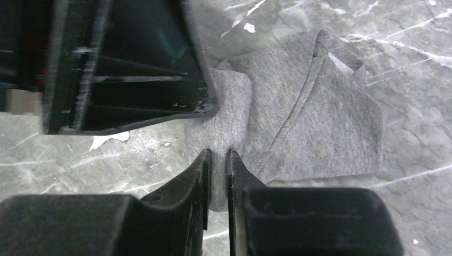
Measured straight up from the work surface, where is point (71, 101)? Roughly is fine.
0.10 metres
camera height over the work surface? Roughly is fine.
0.17 metres
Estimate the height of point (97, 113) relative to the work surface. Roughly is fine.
0.08 metres
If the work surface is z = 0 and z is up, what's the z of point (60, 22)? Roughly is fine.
0.11 metres
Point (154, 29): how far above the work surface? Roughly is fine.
0.08 metres
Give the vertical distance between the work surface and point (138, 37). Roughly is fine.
0.09 metres
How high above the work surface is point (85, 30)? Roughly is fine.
0.11 metres
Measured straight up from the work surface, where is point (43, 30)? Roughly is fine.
0.09 metres
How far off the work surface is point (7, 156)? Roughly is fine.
0.00 metres
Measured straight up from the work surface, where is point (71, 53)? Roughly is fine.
0.11 metres
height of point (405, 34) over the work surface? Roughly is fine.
0.00 metres
